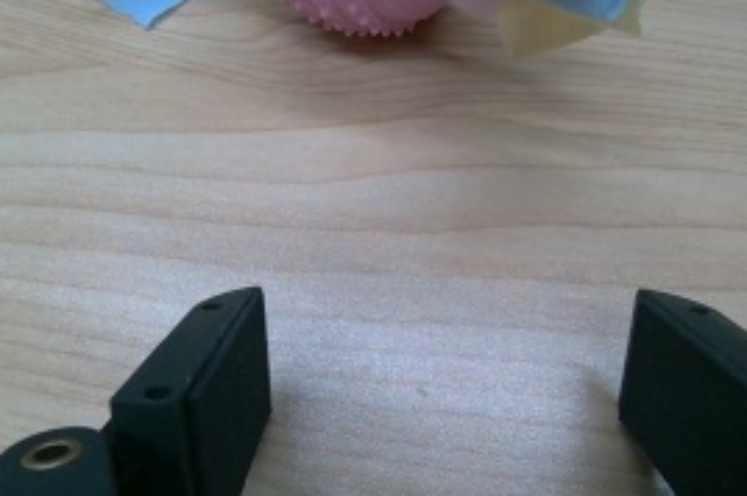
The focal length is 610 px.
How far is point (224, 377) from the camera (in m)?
0.073
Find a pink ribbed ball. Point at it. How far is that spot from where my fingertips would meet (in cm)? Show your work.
Where the fingertips would meet: pixel (445, 347), depth ≈ 11.2 cm
Pink ribbed ball: pixel (363, 6), depth ≈ 13.2 cm
Ahead = object depth - fingertip depth = 13.2 - 11.2 = 2.0 cm
Right of the fingertips ≈ -1.6 cm
Down from the fingertips ≈ -7.3 cm
Total distance = √(ahead² + right² + down²) = √(2.0² + (-1.6)² + (-7.3)²) = 7.7 cm
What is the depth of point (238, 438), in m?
0.078
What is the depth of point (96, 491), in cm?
5.5
